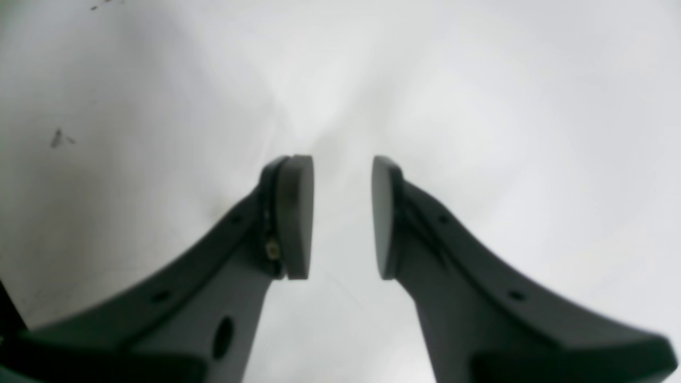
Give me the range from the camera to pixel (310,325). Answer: About 19.6 cm.
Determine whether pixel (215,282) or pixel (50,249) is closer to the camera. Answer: Pixel (215,282).
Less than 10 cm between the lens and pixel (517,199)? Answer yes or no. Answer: No.
